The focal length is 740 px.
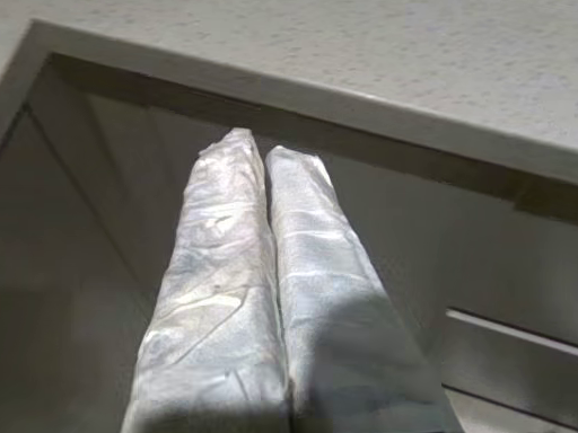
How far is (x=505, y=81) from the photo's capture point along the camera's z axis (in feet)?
1.502

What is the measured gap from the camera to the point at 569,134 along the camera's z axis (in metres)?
0.445

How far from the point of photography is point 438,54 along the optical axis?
0.466 metres

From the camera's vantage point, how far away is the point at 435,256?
0.642 m

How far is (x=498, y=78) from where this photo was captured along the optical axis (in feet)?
1.506

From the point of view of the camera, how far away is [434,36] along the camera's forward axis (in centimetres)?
47.0

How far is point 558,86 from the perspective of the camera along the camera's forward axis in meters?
0.457

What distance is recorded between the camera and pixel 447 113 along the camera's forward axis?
45.1 cm

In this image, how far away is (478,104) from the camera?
453 millimetres
